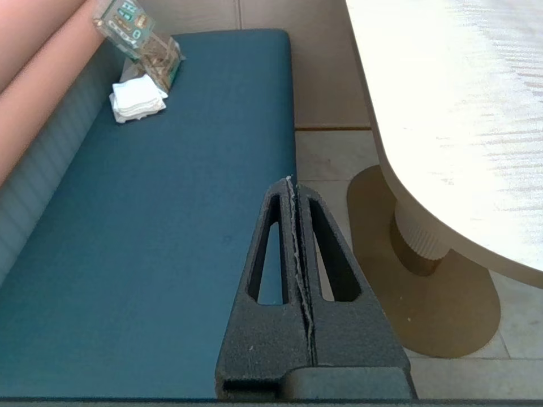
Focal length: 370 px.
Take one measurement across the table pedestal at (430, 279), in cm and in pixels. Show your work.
Physical span ≈ 72.3 cm
Edge pixels: (370, 167), (469, 352)
Span in pixels = √((469 − 370)² + (352 − 167)²) = 210 px
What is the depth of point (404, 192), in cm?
34.7
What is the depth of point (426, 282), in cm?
110.9
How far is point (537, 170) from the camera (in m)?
0.351
